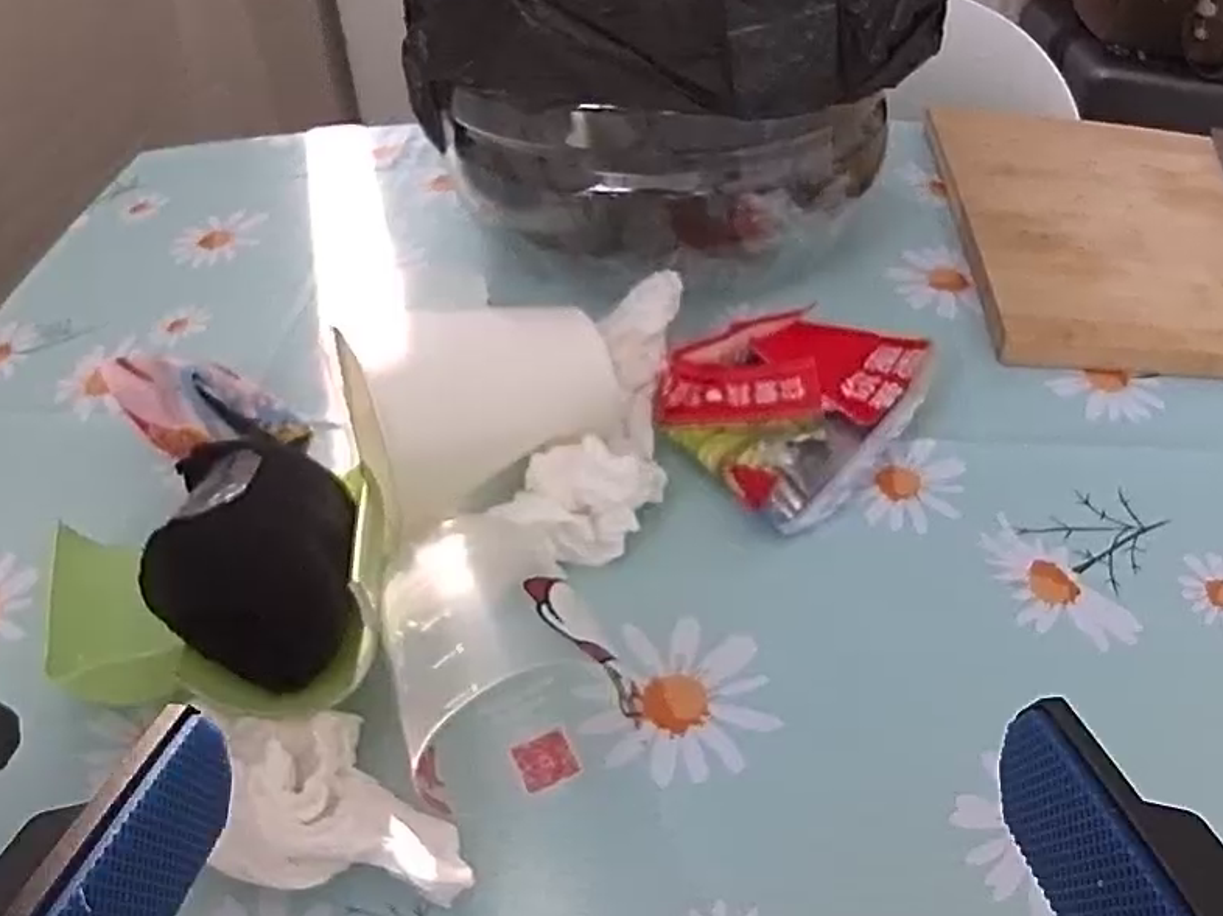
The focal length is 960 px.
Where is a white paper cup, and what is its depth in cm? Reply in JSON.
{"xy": [480, 389], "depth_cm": 33.0}
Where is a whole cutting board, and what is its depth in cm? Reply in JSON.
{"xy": [1111, 249], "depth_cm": 45.3}
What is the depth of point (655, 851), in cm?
27.2
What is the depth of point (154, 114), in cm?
100.6
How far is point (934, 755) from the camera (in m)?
0.28
